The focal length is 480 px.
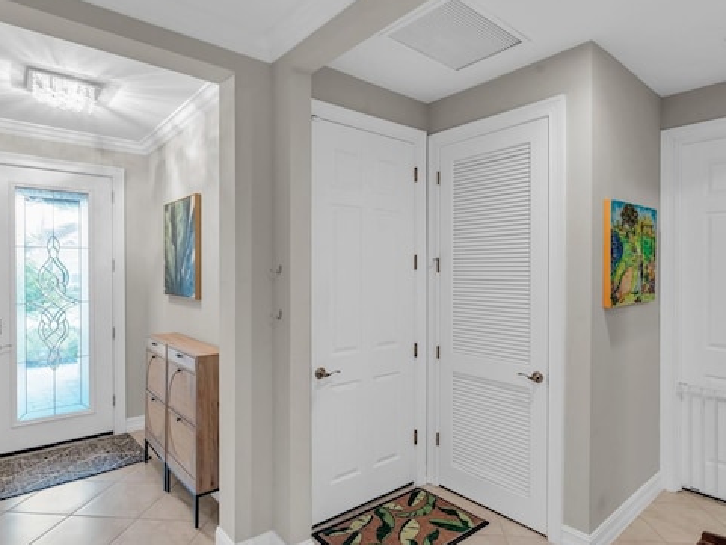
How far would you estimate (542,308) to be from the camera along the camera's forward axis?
2465 mm

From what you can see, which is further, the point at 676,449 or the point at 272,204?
the point at 676,449

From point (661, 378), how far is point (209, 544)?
110 inches

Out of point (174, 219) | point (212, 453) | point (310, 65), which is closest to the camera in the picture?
point (310, 65)

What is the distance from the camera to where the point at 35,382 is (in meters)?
3.73

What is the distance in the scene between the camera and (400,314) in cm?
295

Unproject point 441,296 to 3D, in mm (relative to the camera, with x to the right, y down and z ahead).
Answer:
(494, 152, 3001)

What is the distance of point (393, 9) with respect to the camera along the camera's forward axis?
5.68 feet

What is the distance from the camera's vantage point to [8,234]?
3.60 meters

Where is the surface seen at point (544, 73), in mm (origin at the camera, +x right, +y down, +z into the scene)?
(925, -1016, 2439)

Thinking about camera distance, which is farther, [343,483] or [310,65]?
[343,483]

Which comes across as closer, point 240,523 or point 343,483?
point 240,523

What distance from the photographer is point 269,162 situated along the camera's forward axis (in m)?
2.31

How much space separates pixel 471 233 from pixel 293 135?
1.21m

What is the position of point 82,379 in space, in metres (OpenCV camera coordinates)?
(-2.29, 0.88, 3.93)

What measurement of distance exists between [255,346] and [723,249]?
2.70 m

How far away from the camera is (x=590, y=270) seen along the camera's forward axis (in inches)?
89.3

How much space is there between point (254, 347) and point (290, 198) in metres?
0.72

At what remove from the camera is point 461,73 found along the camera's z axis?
2.61 metres

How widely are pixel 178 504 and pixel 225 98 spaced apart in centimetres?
233

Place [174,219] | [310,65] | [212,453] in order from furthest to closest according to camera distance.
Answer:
[174,219] → [212,453] → [310,65]

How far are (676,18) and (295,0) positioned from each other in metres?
1.65

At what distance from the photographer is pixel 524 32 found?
218cm
